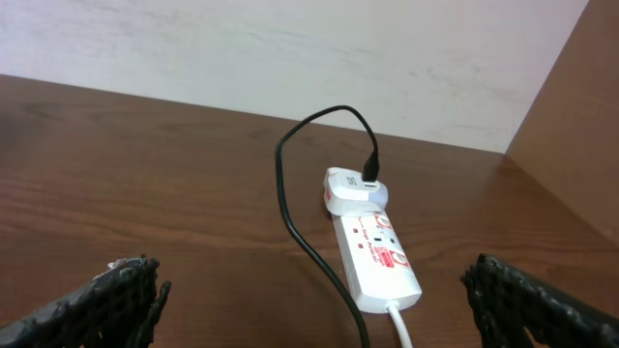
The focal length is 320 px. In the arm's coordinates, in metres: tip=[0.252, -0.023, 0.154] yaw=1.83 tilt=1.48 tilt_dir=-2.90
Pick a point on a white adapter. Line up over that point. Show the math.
White adapter: at (350, 188)
Where the gripper would land: below the picture
Offset right in the picture ~ 0.067 m
Offset up in the picture ~ 0.232 m
Picture right, in the arm's axes = (cos(yaw), sin(yaw)) = (cos(1.83), sin(1.83)) = (-0.256, 0.967)
Picture up, in the arm's axes = (-sin(yaw), cos(yaw)) = (-0.967, -0.256)
Move = offset right * picture right + offset up * picture up = 0.067 * (-0.256, 0.967) + 0.232 * (-0.967, -0.256) = (-0.241, 0.005) m
New position = tip + move = (0.252, -0.023) + (-0.241, 0.005) = (0.011, -0.018) m
Length of the move = sqrt((-0.241)**2 + 0.005**2) = 0.241 m
Lined up before the move (within 0.02 m)? 0.241 >= 0.02, so no
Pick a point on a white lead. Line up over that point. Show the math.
White lead: at (398, 324)
Where the gripper would land: below the picture
Offset right in the picture ~ 0.098 m
Offset up in the picture ~ 0.091 m
Picture right, in the arm's axes = (cos(yaw), sin(yaw)) = (cos(1.83), sin(1.83)) = (-0.256, 0.967)
Picture up, in the arm's axes = (-sin(yaw), cos(yaw)) = (-0.967, -0.256)
Move = offset right * picture right + offset up * picture up = 0.098 * (-0.256, 0.967) + 0.091 * (-0.967, -0.256) = (-0.113, 0.071) m
New position = tip + move = (0.252, -0.023) + (-0.113, 0.071) = (0.139, 0.048) m
Length of the move = sqrt((-0.113)**2 + 0.071**2) = 0.133 m
Lined up before the move (within 0.02 m)? 0.133 >= 0.02, so no
